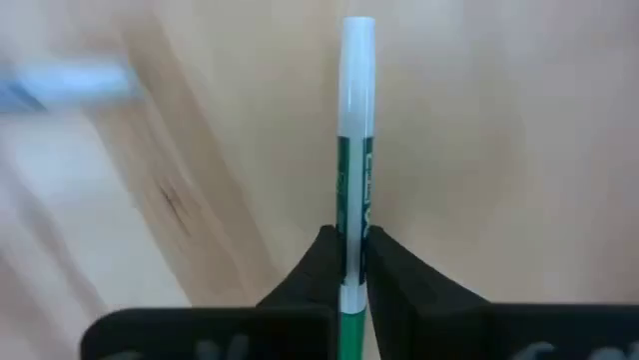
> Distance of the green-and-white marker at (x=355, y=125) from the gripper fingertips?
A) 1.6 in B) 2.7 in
A)
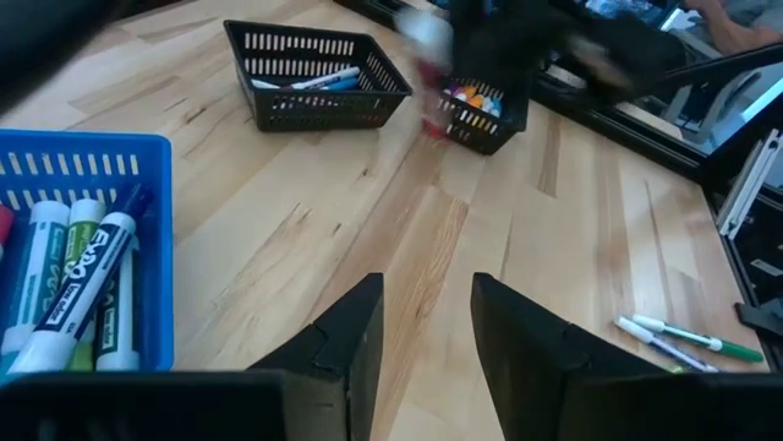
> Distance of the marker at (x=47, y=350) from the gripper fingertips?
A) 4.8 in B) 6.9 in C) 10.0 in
B)
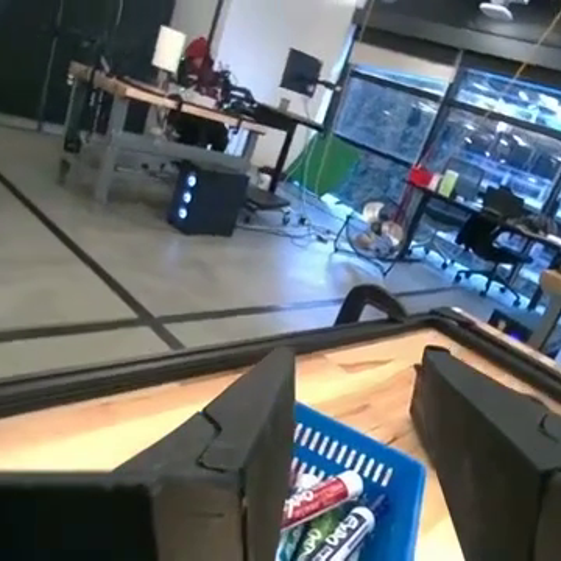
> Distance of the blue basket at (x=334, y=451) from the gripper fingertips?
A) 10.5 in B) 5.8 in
A)
